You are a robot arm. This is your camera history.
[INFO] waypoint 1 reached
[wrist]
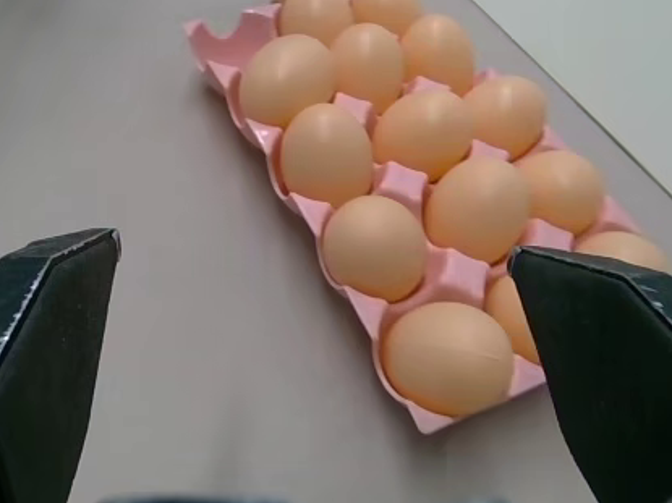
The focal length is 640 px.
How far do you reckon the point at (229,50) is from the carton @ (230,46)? It comes to 0.3cm.
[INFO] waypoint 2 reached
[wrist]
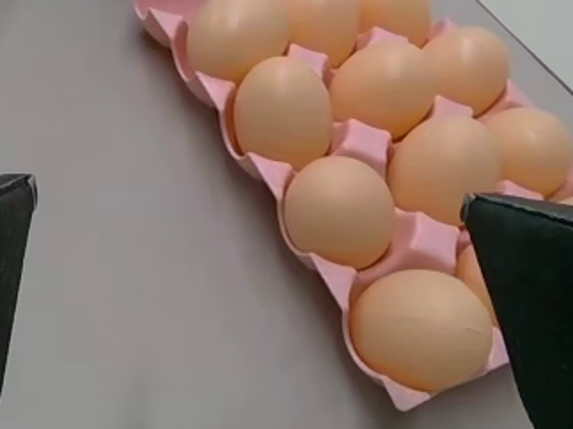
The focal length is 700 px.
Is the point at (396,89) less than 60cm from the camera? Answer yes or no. Yes
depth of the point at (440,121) Somewhere near 27.4cm.
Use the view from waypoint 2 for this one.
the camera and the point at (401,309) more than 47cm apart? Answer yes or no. No
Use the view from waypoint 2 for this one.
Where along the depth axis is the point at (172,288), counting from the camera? Roughly 25.2cm.
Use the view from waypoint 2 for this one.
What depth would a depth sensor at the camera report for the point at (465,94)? It's roughly 30.7cm from the lens.
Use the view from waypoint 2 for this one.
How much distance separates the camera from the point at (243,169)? It's about 27.3cm away.
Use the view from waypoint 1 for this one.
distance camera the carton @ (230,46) I'd say 32.2cm.
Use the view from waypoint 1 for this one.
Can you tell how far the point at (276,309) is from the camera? Looks like 25.4cm.
